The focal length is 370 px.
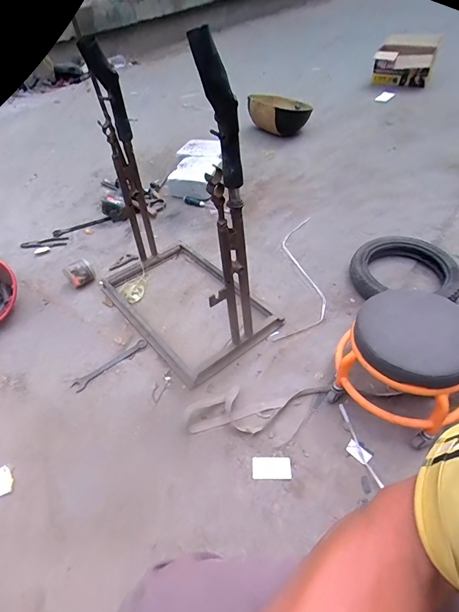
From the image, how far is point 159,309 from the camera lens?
1.201 metres

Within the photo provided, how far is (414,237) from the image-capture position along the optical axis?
1.333 metres

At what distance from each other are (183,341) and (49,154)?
1448 mm

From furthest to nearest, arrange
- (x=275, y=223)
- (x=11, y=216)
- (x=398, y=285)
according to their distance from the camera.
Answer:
(x=11, y=216)
(x=275, y=223)
(x=398, y=285)

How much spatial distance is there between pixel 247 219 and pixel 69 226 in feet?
2.413

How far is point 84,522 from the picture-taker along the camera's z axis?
80.5 cm

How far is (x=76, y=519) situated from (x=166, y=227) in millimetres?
1028

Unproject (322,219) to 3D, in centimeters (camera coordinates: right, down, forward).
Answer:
(35.6, -33.4, 142.6)

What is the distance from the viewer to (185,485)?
2.750 feet

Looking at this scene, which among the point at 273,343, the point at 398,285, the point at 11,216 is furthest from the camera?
the point at 11,216

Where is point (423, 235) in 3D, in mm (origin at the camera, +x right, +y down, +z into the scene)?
(700, -255, 1337)

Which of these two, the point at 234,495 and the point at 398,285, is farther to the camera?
the point at 398,285

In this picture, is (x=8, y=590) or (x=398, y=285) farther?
(x=398, y=285)

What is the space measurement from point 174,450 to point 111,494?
0.541ft

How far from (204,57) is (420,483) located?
2.035 ft

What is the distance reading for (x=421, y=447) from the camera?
858mm

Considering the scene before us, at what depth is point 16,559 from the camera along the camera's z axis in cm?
76.4

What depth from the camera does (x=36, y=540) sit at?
0.787 metres

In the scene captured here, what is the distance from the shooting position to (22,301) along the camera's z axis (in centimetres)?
125.1

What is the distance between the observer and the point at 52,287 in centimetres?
129.6

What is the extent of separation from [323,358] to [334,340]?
0.074 m

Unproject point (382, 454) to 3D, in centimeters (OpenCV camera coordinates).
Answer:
(35.7, 34.7, 86.7)

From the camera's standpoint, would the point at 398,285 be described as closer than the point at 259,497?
No
